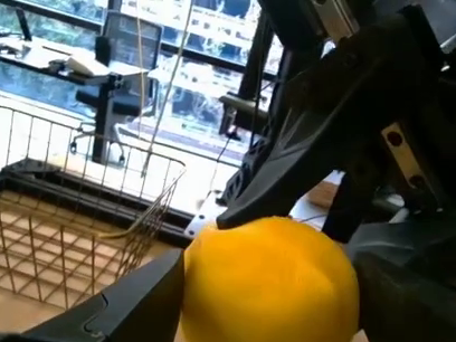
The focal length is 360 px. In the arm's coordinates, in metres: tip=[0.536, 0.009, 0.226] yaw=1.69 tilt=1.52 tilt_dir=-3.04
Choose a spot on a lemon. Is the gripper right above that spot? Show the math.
Lemon: pixel (272, 293)
Going straight down, the gripper lands at: (262, 268)
Error right in the picture ~ -0.001 m
Error up in the picture ~ -0.020 m
Picture right, in the arm's axes = (cos(yaw), sin(yaw)) = (cos(1.69), sin(1.69)) = (-0.119, 0.993)
Picture up, in the arm's axes = (-sin(yaw), cos(yaw)) = (-0.993, -0.119)
Move = error right * picture right + error up * picture up = -0.001 * (-0.119, 0.993) + (-0.020) * (-0.993, -0.119) = (0.020, 0.001) m
New position = tip + move = (0.536, 0.009) + (0.020, 0.001) = (0.556, 0.010) m
Length of the move = sqrt(0.020**2 + 0.001**2) = 0.02002 m
Lined up (within 0.02 m)? 0.02002 >= 0.02, so no
